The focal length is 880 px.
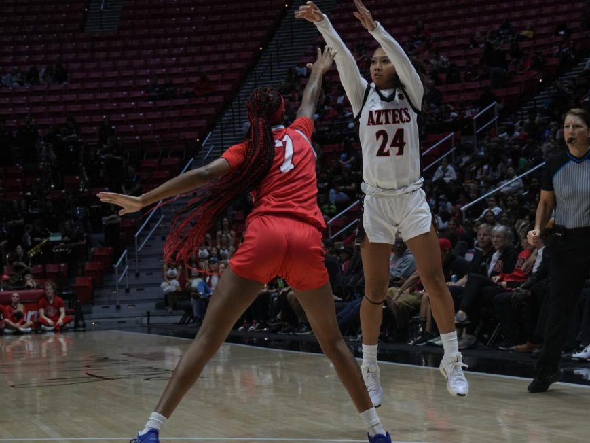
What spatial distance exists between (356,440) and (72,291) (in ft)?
44.8

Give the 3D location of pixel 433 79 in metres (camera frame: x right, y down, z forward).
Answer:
(3.08, -3.15, 19.58)

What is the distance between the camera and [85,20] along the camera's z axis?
2623cm

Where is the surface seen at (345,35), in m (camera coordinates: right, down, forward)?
(1.33, -4.86, 23.11)

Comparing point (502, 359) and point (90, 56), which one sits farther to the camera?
point (90, 56)

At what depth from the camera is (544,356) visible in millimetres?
5703

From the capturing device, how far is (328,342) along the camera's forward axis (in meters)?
3.87

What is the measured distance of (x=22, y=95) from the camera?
23145 millimetres

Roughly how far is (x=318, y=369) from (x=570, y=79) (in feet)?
39.9

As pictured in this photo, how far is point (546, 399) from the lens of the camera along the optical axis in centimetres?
540

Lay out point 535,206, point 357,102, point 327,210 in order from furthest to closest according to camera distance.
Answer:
point 327,210
point 535,206
point 357,102

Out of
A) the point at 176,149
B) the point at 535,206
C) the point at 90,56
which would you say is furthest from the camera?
the point at 90,56

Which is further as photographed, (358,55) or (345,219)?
(358,55)

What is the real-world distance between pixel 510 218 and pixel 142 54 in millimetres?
15617

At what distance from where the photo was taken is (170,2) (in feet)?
85.9

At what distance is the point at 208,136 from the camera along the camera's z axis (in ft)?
69.8

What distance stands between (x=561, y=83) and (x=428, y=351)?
34.3 feet

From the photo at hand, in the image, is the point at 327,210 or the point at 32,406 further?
the point at 327,210

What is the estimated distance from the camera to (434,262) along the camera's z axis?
5.10 m

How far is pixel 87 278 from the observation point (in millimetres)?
17544

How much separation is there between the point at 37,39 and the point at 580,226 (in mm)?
22324

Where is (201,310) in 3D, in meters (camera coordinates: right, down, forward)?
(-1.57, 1.51, 15.03)

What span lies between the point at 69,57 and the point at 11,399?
19.6 metres
